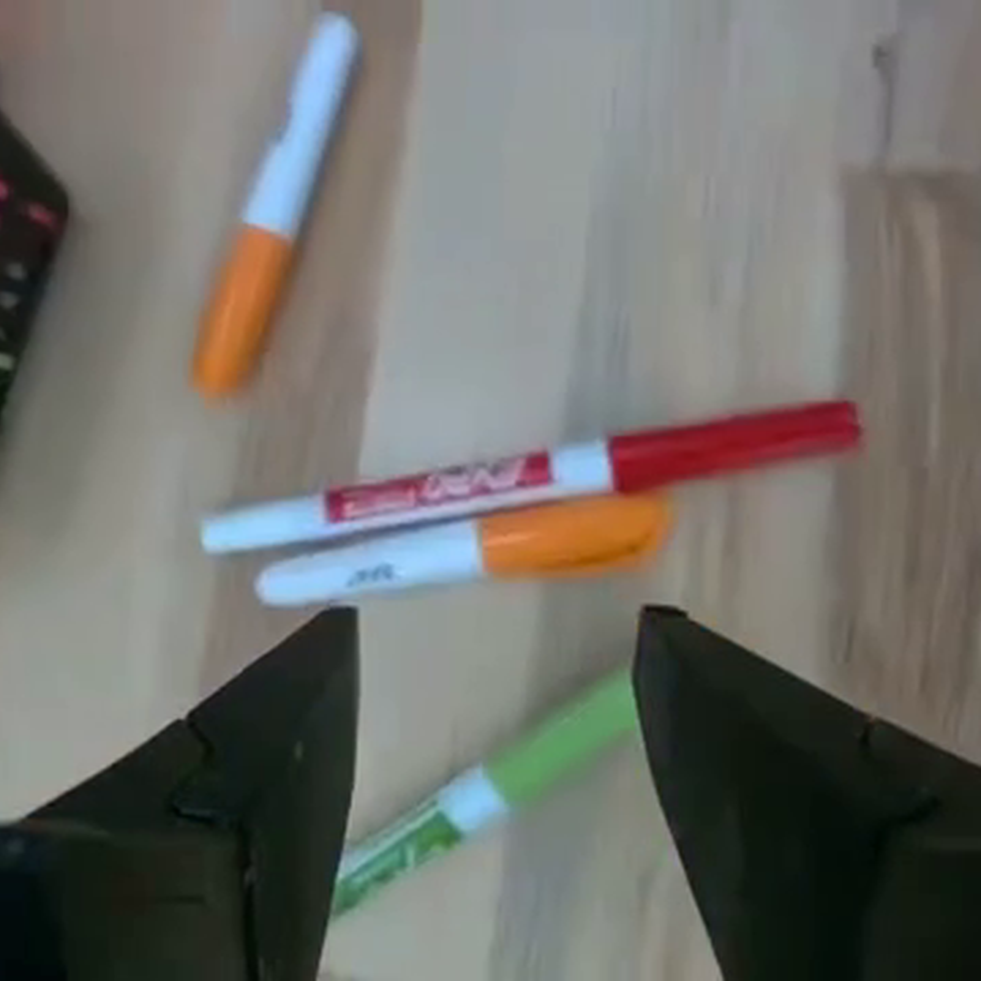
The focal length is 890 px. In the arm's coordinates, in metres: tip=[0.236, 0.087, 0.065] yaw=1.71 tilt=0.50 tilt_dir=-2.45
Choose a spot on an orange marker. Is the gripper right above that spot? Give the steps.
Orange marker: pixel (595, 535)
Where the gripper would land: (577, 616)
Gap right in the image ~ 0.005 m
Gap up in the image ~ 0.017 m
Image right, in the arm's axes = (cos(yaw), sin(yaw)) = (cos(1.71), sin(1.71)) = (-0.139, 0.990)
Image up, in the arm's axes = (-sin(yaw), cos(yaw)) = (-0.990, -0.139)
Move = gap right * image right + gap up * image up = 0.005 * (-0.139, 0.990) + 0.017 * (-0.990, -0.139) = (-0.018, 0.003) m
Goal = tip + move = (0.236, 0.087) + (-0.018, 0.003) = (0.218, 0.090) m
Distance to move = sqrt((-0.018)**2 + 0.003**2) = 0.018 m
Lined up (within 0.02 m)? 0.018 < 0.02, so yes
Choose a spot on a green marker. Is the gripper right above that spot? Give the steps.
Green marker: pixel (576, 734)
Where the gripper would land: (577, 616)
Gap right in the image ~ 0.000 m
Gap up in the image ~ -0.023 m
Image right, in the arm's axes = (cos(yaw), sin(yaw)) = (cos(1.71), sin(1.71)) = (-0.139, 0.990)
Image up, in the arm's axes = (-sin(yaw), cos(yaw)) = (-0.990, -0.139)
Move = gap right * image right + gap up * image up = 0.000 * (-0.139, 0.990) + (-0.023) * (-0.990, -0.139) = (0.023, 0.003) m
Goal = tip + move = (0.236, 0.087) + (0.023, 0.003) = (0.259, 0.090) m
Distance to move = sqrt(0.023**2 + 0.003**2) = 0.023 m
Lined up (within 0.02 m)? 0.023 >= 0.02, so no
